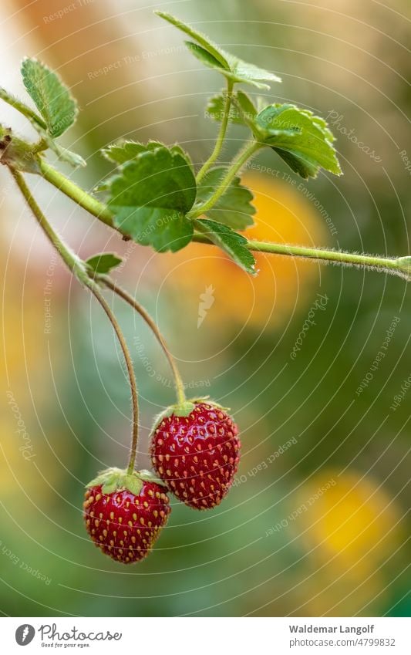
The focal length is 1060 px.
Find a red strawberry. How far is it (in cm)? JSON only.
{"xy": [196, 452], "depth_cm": 19.9}
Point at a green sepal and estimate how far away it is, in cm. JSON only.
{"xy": [122, 481], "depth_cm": 20.3}
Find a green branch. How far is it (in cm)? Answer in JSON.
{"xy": [252, 244], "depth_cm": 17.3}
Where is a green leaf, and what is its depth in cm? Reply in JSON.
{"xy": [220, 57], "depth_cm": 17.2}
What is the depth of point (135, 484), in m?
0.202
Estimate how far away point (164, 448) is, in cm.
20.1
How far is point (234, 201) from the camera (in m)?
0.202
